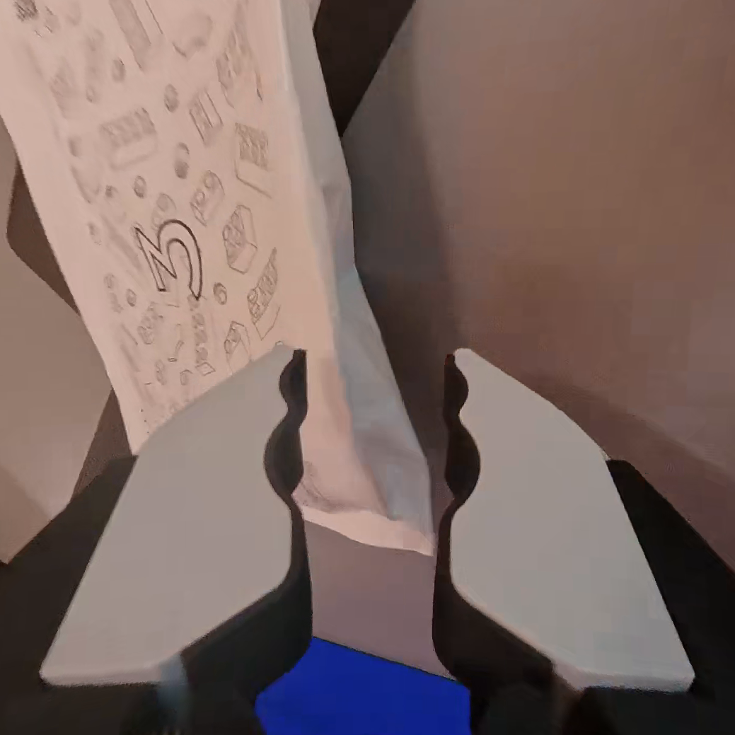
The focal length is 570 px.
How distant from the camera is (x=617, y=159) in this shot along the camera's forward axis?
0.160 meters

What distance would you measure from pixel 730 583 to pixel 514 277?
126mm

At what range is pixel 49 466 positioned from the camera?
0.359 metres

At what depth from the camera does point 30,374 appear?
0.332 meters

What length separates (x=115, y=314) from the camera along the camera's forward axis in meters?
0.241

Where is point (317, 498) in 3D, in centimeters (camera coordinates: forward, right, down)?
(19.3, -1.7, 4.5)

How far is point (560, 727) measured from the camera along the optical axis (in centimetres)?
6.3

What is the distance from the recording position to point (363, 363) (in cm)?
16.7

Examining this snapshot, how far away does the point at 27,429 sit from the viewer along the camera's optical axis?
0.354 m

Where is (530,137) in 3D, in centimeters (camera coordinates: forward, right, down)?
(16.9, 4.8, -6.6)

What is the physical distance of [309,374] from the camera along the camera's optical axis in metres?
0.165

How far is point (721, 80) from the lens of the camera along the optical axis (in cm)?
14.4

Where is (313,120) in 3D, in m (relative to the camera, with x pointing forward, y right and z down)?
(0.147, -0.014, -0.061)
